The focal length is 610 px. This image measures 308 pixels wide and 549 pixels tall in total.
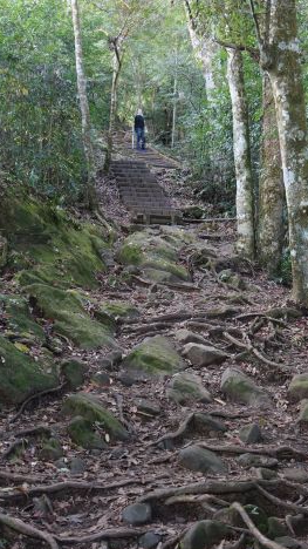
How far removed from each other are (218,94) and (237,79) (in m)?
4.78

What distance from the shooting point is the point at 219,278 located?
12148 mm

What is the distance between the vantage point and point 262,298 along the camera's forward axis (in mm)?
11066

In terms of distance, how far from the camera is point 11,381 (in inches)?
233

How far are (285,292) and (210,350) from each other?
174 inches

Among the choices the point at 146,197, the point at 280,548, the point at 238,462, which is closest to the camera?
the point at 280,548

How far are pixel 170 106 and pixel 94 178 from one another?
17.7 metres

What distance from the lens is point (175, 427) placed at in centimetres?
605

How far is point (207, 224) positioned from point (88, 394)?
11.5m

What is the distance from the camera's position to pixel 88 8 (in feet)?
74.6

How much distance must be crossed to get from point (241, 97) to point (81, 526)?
11.6 metres

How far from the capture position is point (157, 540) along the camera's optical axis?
411 centimetres

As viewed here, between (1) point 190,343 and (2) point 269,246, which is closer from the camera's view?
(1) point 190,343

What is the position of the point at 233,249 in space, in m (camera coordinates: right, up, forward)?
(1.87, 0.59, 14.42)

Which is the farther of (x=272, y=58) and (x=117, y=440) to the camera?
(x=272, y=58)

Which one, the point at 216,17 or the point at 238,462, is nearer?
the point at 238,462

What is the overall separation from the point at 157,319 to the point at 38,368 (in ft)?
10.3

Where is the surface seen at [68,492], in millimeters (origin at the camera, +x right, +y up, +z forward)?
(-641, -1627, 4619)

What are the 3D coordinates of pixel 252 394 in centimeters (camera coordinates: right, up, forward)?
(111, -135, 697)

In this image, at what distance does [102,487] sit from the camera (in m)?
4.70

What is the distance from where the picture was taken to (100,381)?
678 centimetres

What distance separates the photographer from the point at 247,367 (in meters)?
7.91

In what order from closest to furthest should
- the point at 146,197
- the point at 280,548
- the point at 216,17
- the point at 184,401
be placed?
the point at 280,548, the point at 184,401, the point at 216,17, the point at 146,197
